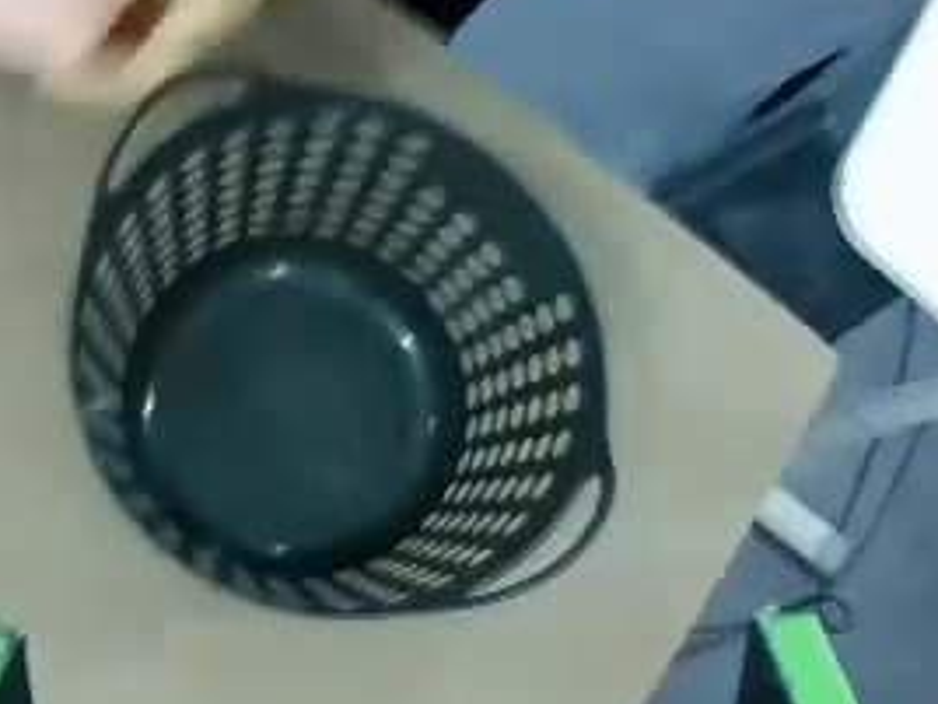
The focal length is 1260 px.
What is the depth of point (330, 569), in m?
0.729
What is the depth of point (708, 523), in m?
0.789
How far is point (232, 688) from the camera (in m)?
0.718
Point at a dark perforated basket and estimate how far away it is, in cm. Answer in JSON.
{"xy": [337, 352], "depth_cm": 76.5}
